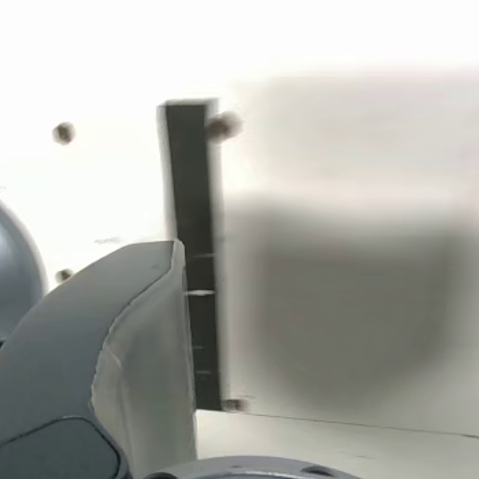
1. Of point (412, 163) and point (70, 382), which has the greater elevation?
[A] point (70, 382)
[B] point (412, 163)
[A] point (70, 382)
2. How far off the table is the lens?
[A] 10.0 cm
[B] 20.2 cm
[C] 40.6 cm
[B] 20.2 cm
